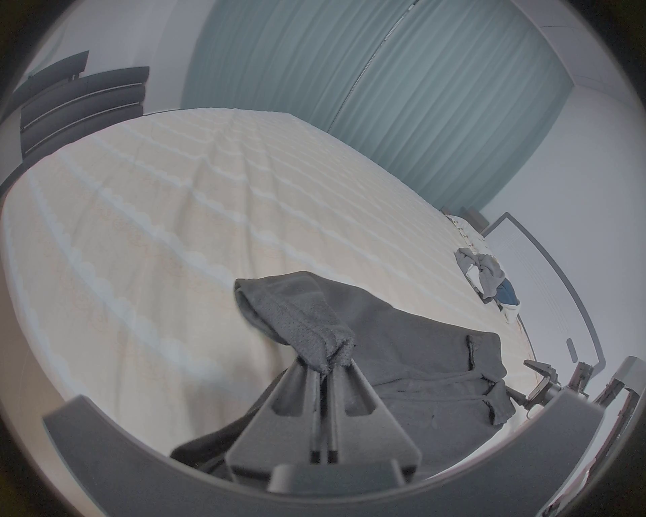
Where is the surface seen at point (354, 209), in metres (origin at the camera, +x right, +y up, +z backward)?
(0.073, 0.109, -0.373)

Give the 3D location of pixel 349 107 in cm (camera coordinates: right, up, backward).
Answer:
(22.3, 120.8, -111.3)

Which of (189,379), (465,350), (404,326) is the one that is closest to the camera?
(189,379)

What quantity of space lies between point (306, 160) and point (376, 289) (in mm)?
389

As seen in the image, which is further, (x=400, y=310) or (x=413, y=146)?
(x=413, y=146)

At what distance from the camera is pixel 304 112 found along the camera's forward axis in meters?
1.189

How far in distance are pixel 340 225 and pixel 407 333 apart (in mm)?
198

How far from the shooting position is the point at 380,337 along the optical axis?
176mm

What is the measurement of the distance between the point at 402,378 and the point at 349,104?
165.6cm

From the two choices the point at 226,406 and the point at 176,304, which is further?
the point at 176,304

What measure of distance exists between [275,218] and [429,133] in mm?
1635

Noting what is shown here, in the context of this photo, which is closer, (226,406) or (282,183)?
(226,406)

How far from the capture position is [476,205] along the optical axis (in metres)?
1.411

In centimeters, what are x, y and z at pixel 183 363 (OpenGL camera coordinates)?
(-9.5, -7.2, -9.0)

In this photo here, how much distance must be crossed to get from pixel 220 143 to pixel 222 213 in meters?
0.229

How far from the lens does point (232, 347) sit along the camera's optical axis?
114mm

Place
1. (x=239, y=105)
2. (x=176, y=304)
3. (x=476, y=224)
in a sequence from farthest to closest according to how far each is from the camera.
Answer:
1. (x=476, y=224)
2. (x=239, y=105)
3. (x=176, y=304)

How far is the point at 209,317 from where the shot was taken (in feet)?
0.390

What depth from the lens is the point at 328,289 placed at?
0.179 meters

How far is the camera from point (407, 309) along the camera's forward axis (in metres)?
0.243

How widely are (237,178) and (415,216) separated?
640 mm

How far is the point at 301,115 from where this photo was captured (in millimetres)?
1209

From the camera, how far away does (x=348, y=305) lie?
18.2 centimetres
